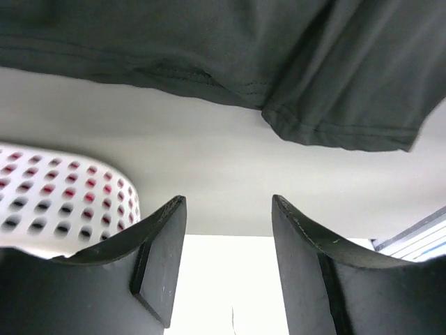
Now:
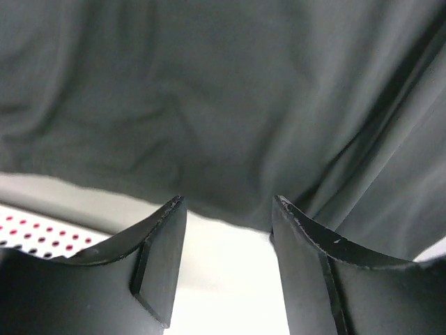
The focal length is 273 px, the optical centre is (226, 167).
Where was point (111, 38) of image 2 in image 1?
out of view
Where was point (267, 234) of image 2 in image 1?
[258, 112]
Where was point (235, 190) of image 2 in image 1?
[215, 36]
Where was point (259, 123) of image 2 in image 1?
out of view
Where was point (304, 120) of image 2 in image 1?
out of view
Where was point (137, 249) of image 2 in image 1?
on the gripper
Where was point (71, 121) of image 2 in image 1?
out of view
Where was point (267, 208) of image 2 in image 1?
[261, 63]
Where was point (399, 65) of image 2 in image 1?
out of view
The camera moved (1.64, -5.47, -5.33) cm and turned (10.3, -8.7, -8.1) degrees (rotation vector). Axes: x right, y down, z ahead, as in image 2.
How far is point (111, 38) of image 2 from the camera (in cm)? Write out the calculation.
Same point in image 1: out of view, so can't triangulate
Estimated depth ≈ 13.5 cm
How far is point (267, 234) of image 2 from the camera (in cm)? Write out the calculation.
Same point in image 1: (258, 112)
Lens distortion: small
Without the rotation = (258, 112) rotated by (-10.3, 8.7, 8.1) degrees = (304, 169)
Parallax in y = 169 - 234 = -65 px
Pixels from centre = 169 - 167 = 2 px
Depth = (focal length · move down - pixels from centre · move ahead) / parallax = (273 · (-5.47) - 2 · (-5.33)) / (-65) = (-1493.31 - (-10.66)) / (-65) = -1482.65 / (-65) = 22.8 cm
